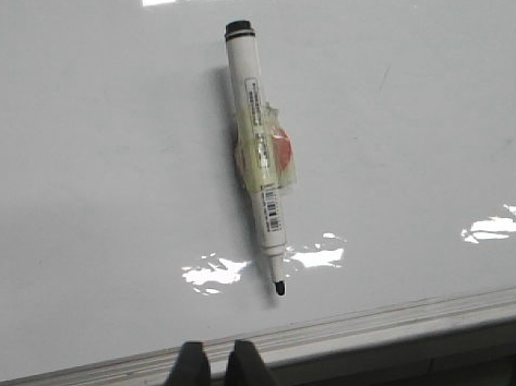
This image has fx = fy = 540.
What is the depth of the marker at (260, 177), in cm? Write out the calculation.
True size ~ 13.3 cm
Edges: (236, 21), (278, 294)
Size in the image = sqrt((278 - 236)**2 + (294 - 21)**2) = 276 px
Distance = focal length * true size / size in the image = 540 * 13.3 / 276 = 26.0 cm
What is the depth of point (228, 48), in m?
0.26
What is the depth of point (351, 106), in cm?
29.2
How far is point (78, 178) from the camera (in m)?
0.27
